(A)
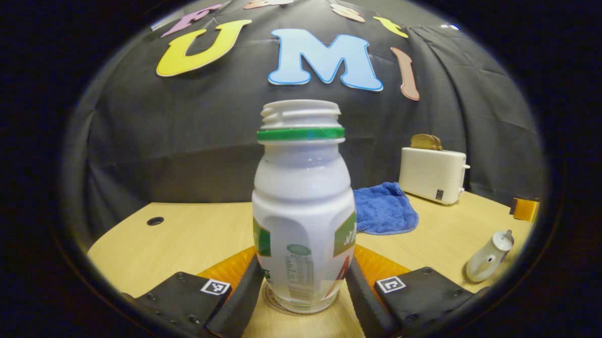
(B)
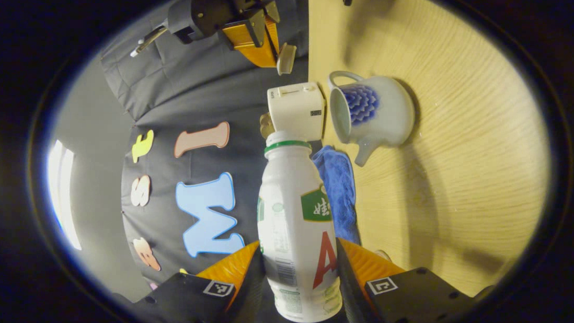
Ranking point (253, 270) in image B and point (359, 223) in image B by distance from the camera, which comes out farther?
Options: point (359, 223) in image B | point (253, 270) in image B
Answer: point (359, 223) in image B
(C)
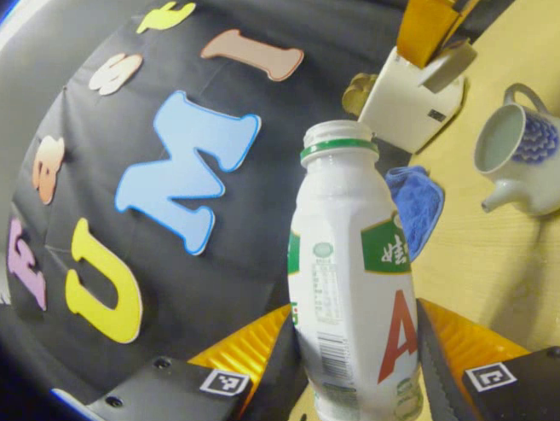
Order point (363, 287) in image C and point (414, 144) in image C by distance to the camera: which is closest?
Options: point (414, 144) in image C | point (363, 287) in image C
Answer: point (363, 287) in image C
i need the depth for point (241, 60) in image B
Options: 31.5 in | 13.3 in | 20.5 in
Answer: 31.5 in
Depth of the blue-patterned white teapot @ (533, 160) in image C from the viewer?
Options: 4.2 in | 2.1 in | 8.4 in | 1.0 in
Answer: 4.2 in
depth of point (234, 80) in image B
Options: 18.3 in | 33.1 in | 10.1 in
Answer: 33.1 in
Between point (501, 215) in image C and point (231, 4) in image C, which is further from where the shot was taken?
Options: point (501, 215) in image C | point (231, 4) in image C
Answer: point (231, 4) in image C
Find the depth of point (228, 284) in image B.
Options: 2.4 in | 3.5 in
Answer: 2.4 in
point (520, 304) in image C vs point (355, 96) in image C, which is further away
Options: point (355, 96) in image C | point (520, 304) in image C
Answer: point (355, 96) in image C
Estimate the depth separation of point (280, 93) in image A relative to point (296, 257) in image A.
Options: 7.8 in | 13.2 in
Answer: 13.2 in
